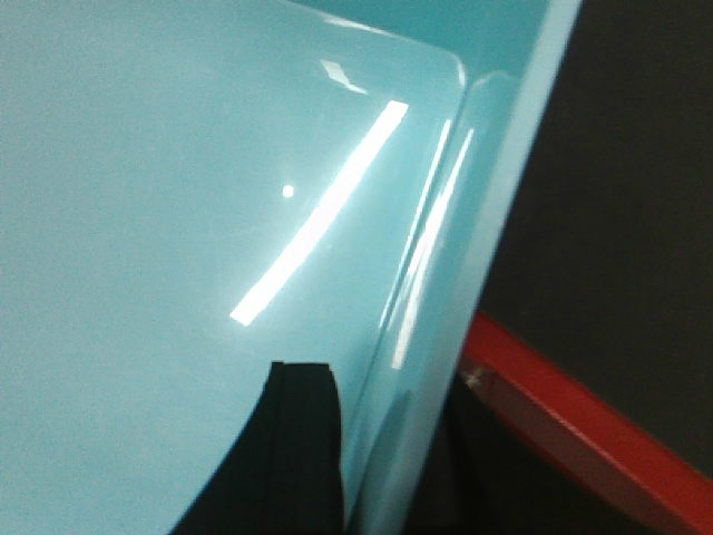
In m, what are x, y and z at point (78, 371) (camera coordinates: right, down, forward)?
(-0.091, 0.040, 0.183)

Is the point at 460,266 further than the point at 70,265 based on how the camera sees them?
No

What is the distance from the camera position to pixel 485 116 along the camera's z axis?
0.501ft

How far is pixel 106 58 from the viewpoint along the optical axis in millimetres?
191

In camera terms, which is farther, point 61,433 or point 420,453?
point 61,433

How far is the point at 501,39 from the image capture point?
0.145m

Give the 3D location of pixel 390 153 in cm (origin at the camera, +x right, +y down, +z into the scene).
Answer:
(1.2, -3.2, 18.9)

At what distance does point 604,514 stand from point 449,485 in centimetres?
2.7

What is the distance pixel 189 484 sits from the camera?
0.586 feet

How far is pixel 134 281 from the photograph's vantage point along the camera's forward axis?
18.4cm

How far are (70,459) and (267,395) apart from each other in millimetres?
122

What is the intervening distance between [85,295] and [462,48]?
0.148 m

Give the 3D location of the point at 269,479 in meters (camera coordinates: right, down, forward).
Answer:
(-0.011, 0.031, 0.074)

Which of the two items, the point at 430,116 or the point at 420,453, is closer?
the point at 420,453

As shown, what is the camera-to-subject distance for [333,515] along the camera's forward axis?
71 millimetres

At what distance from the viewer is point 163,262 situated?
18.4cm

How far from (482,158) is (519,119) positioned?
0.080 ft

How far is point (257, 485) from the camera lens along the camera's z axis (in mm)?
73

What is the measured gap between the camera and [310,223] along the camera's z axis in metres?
0.184

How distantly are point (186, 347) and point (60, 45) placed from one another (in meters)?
0.113
